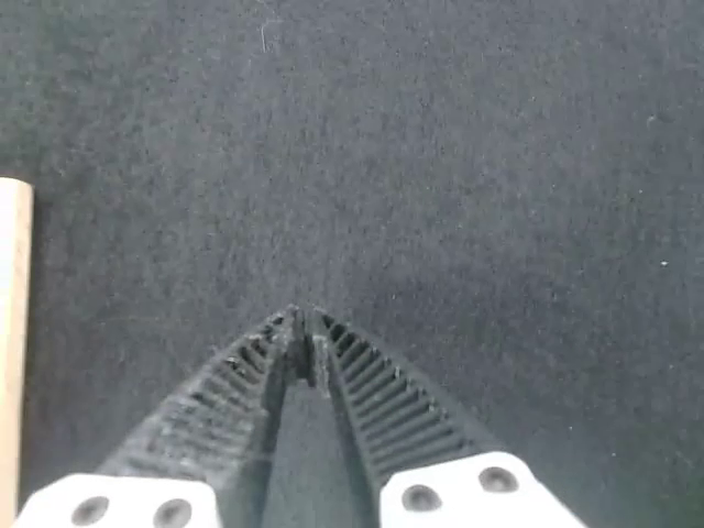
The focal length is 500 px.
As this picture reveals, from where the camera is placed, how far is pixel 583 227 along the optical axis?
154 mm

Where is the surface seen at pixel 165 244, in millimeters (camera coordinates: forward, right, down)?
(153, -55, -4)

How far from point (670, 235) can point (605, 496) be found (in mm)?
81

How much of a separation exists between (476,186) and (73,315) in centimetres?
12.9

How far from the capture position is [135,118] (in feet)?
0.51

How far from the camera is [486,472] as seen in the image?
0.08 m

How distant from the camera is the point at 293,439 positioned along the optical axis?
0.15 metres

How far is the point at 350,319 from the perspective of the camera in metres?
0.15

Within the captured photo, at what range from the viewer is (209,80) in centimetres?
15.7

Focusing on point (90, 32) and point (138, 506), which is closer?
point (138, 506)

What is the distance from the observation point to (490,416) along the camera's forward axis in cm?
14.9

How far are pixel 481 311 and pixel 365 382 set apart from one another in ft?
0.21

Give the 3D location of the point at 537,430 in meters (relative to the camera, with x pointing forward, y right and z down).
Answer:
(0.149, 0.057, 0.052)

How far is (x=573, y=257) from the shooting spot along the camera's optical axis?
0.503 ft

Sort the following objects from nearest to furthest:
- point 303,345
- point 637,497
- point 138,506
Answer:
1. point 138,506
2. point 303,345
3. point 637,497

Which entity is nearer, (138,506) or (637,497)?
(138,506)

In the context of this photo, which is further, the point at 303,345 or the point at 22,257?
the point at 22,257

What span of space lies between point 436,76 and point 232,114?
0.214 ft

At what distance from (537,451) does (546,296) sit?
0.05 metres

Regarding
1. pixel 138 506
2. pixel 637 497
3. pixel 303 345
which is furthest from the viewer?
pixel 637 497

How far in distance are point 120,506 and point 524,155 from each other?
13.9 cm

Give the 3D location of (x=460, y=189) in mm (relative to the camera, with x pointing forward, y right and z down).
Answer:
(155, 36, -21)

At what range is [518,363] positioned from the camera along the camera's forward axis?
15.0 centimetres
